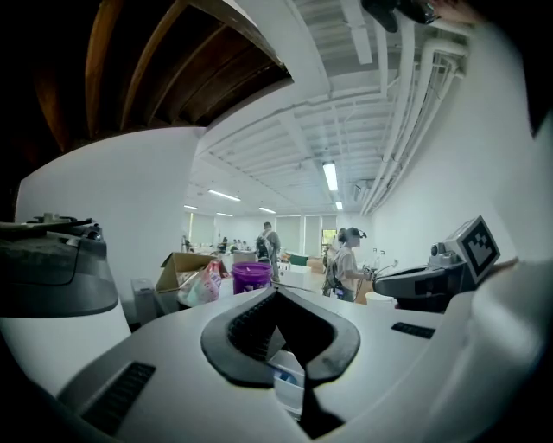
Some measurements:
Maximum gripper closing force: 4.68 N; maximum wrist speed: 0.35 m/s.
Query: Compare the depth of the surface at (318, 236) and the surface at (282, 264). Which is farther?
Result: the surface at (318, 236)
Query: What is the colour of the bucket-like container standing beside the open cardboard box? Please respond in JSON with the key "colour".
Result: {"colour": "purple"}
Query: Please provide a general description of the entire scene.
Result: The photo is a wide-angle view of a large, bright room with pale walls, exposed pipes along the ceiling and fluorescent lights. A gripper-like device occupies the foreground, with containers and an open box standing beyond it. Several people are visible further back in the room.
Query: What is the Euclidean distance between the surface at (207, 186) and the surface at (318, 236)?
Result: 4.37 m
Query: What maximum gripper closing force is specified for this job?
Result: The specified maximum gripper closing force is 4.68 N.
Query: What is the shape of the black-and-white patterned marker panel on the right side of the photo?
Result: Square
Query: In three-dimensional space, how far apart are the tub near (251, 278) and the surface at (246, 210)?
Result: 4.64 m
